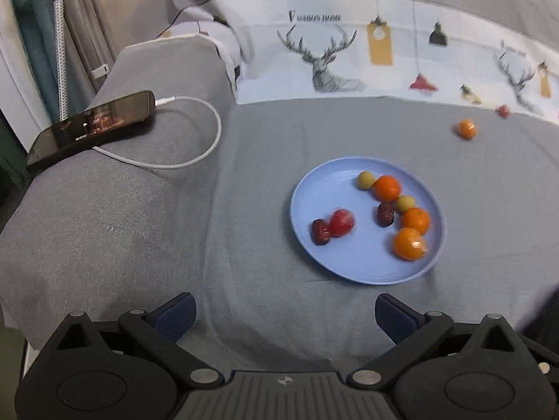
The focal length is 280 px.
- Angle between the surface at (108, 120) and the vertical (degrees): 82
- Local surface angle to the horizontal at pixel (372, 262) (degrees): 0
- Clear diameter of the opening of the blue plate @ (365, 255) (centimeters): 18.2
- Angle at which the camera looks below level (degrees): 51
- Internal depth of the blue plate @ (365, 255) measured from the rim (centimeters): 2.0
